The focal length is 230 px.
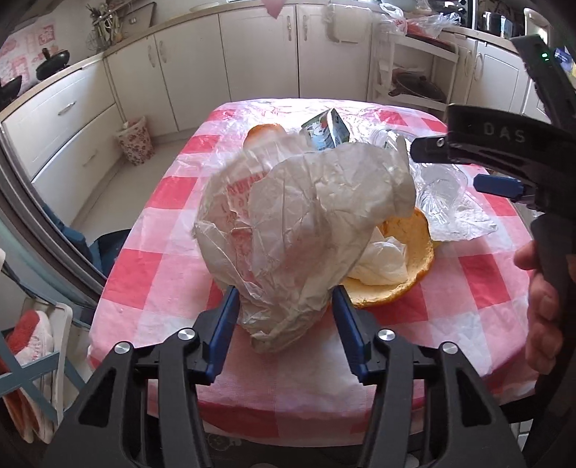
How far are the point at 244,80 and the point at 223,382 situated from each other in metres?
1.24

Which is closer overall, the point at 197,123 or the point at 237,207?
the point at 237,207

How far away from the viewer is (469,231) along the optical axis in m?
0.17

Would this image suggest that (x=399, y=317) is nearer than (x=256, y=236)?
No

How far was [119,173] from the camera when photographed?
1093 mm

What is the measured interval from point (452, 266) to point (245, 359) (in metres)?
0.19

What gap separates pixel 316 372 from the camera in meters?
0.12

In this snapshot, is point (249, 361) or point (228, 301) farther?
point (249, 361)

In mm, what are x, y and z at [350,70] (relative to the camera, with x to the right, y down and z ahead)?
(318, -823, 894)

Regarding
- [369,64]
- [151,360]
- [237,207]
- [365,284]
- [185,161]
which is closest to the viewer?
[151,360]

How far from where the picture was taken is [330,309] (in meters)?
0.15

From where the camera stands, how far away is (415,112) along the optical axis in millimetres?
393

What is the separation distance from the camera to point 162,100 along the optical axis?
3.266 feet

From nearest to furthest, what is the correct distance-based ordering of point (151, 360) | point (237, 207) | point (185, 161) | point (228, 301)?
point (151, 360) → point (228, 301) → point (237, 207) → point (185, 161)

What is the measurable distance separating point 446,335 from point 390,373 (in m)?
0.12

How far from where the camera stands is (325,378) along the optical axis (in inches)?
4.66

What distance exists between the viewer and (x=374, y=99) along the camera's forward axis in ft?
3.13

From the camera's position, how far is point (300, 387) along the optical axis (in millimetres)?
115

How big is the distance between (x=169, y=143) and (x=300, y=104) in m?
1.20

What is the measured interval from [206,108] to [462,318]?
1.36m

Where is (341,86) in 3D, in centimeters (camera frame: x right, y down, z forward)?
(27.8, -76.3, 97.3)

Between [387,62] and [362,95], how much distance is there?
0.28 m

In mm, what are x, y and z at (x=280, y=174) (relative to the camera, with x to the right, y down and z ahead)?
(-4, -30, 113)
